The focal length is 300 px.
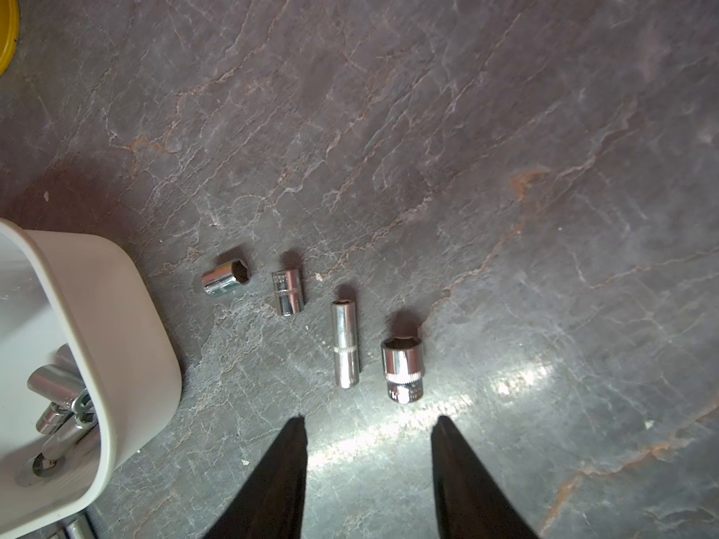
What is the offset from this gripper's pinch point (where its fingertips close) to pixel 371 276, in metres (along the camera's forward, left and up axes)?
(0.091, -0.005, 0.045)

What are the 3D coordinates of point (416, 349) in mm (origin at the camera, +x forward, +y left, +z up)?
(165, -31, -40)

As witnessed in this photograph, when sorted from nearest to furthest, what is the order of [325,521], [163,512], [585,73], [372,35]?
1. [585,73]
2. [372,35]
3. [325,521]
4. [163,512]

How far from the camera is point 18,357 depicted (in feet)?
0.86

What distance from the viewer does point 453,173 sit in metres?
0.17

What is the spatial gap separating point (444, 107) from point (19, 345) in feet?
1.24

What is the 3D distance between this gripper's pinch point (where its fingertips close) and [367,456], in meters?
0.12

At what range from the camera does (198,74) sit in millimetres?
201

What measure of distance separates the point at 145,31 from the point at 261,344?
0.22 metres

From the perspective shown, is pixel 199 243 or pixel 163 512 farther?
pixel 163 512

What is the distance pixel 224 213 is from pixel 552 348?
0.22m

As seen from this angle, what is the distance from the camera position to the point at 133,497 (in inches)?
9.87

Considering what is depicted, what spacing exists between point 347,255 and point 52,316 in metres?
0.25

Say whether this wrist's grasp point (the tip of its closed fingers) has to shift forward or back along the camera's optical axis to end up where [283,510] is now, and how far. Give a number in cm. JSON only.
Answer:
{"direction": "back", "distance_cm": 2.0}

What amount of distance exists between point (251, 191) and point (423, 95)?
120mm

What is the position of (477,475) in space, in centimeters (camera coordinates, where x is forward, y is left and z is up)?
(7.0, -2.7, -4.4)

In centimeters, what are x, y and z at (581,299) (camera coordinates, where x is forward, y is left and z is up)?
(16.1, -11.9, -1.5)

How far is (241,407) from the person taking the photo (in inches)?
8.59

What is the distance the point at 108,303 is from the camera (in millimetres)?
184

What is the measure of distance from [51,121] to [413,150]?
0.912ft

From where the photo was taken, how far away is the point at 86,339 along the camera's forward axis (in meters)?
0.16

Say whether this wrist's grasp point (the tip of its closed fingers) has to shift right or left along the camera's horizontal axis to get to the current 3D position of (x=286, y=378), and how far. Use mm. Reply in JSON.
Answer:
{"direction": "left", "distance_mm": 52}

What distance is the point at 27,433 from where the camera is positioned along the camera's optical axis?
0.27 meters

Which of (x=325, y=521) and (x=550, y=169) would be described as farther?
(x=325, y=521)

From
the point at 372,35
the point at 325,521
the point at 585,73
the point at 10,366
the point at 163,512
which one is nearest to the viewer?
the point at 585,73

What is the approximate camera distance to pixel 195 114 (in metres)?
0.20

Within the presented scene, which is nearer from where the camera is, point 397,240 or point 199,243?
point 397,240
